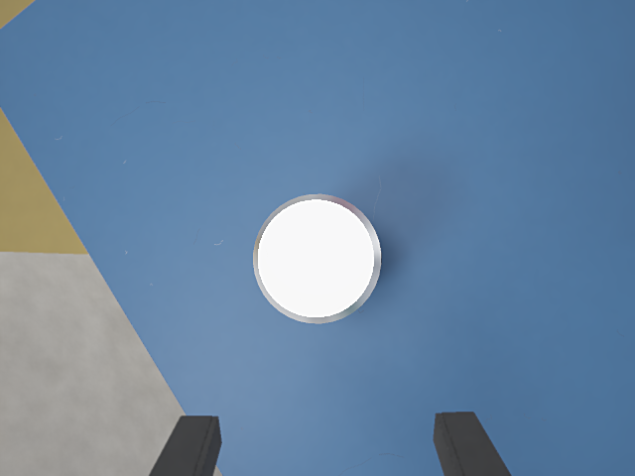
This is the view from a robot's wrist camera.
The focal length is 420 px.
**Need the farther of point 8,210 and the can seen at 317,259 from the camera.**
point 8,210

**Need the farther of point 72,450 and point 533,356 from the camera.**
point 72,450

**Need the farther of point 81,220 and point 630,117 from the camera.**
point 81,220

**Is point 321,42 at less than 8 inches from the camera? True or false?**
False.

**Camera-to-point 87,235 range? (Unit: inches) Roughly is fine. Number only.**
15

